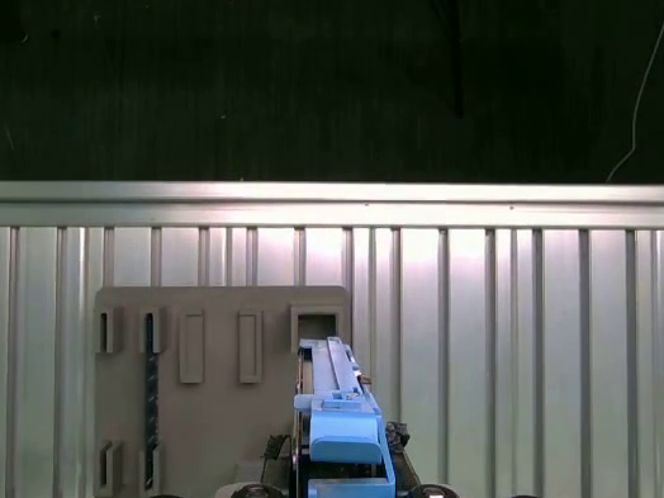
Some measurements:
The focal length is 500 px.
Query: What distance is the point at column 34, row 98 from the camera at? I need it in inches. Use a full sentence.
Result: The distance between the lens and the point at column 34, row 98 is 46.4 in.
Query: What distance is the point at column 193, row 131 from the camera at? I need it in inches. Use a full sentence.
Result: The distance between the lens and the point at column 193, row 131 is 47.0 in.
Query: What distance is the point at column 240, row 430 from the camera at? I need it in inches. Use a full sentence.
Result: The distance between the lens and the point at column 240, row 430 is 15.6 in.
